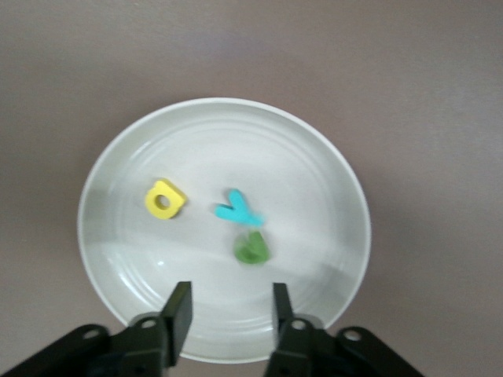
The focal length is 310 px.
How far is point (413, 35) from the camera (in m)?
0.192
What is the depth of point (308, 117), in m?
0.207
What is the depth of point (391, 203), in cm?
22.3
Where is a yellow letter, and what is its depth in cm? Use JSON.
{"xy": [166, 199], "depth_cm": 22.0}
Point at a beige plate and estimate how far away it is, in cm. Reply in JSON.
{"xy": [314, 165], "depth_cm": 20.3}
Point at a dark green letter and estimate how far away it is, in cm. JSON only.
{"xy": [251, 247], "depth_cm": 22.9}
